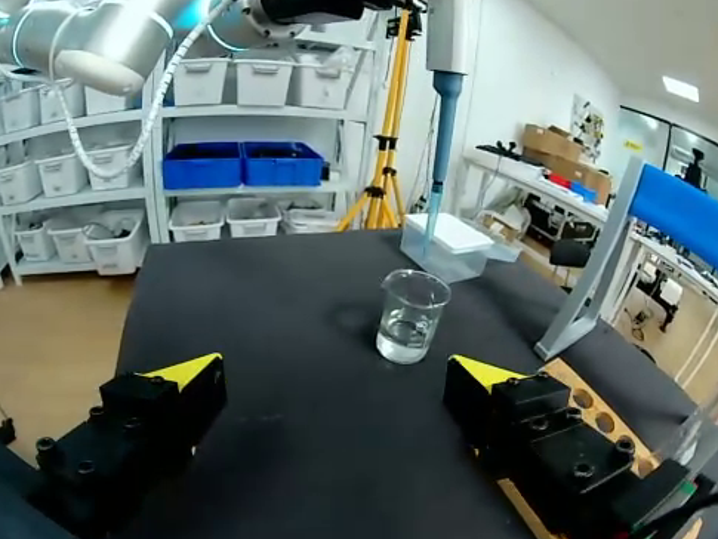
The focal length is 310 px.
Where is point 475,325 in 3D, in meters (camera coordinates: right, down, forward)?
(0.157, 0.075, 0.394)

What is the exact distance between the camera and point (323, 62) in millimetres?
1296

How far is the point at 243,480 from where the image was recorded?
0.181 meters

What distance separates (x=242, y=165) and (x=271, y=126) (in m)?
0.607

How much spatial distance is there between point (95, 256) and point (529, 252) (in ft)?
9.671

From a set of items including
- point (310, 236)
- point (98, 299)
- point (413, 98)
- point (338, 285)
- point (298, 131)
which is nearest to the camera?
point (338, 285)

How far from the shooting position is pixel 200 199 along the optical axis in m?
1.785

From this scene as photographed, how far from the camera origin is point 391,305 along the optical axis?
29.6cm

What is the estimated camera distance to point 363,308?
1.297ft

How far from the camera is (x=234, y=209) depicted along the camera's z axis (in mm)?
1805

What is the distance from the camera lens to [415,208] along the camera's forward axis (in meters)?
2.654

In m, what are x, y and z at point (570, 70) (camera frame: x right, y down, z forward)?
(2.803, -2.470, 2.704)

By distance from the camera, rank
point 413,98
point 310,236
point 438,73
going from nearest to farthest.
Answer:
point 438,73
point 310,236
point 413,98

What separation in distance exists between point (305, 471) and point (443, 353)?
0.203 meters

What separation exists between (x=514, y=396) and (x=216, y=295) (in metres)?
0.372

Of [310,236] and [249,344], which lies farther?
[310,236]

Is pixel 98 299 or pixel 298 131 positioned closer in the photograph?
pixel 98 299

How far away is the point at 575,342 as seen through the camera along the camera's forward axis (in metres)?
0.373

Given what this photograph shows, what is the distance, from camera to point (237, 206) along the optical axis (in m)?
1.838

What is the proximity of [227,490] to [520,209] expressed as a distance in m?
3.294

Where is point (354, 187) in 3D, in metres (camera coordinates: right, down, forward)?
(-0.024, -0.485, 1.805)

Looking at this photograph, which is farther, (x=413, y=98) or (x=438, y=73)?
(x=413, y=98)

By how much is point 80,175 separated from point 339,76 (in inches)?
60.53
